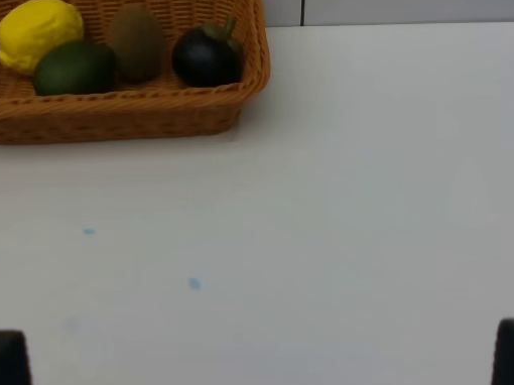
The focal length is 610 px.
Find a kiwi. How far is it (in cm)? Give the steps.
Pixel: (135, 41)
Edges: (127, 5), (146, 81)
Size in pixels = sqrt((146 - 127)**2 + (81 - 5)**2) = 78 px
Actual size ~ 7.3 cm
Depth = focal length * actual size / size in pixels = 610 * 7.3 / 78 = 57.1 cm
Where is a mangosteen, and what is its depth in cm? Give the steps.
Pixel: (208, 54)
Edges: (172, 65), (242, 46)
Size in pixels = sqrt((242 - 172)**2 + (65 - 46)**2) = 73 px
Actual size ~ 6.8 cm
Depth = focal length * actual size / size in pixels = 610 * 6.8 / 73 = 56.8 cm
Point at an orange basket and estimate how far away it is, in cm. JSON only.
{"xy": [102, 122], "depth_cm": 53.5}
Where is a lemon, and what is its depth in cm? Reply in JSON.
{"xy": [40, 31], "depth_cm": 56.7}
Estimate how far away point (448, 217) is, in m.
0.497
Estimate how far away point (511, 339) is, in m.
0.110
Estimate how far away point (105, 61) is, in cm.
55.4
